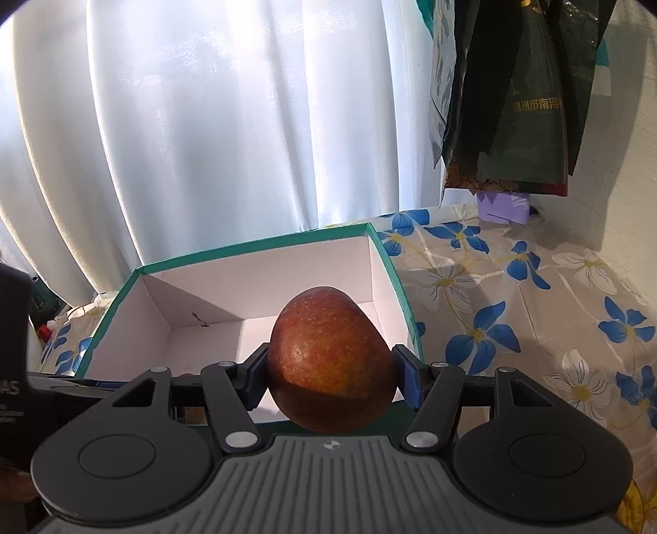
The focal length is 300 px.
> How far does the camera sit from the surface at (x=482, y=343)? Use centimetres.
It's 29.0 centimetres away.
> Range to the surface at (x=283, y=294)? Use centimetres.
It's about 35.5 centimetres away.
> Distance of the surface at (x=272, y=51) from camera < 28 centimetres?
No.
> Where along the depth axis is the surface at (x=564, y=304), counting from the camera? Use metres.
It's about 0.309 metres away.
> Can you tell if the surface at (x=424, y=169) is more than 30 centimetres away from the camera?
Yes.
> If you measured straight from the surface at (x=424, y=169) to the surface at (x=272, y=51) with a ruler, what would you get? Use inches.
Just about 13.2 inches.
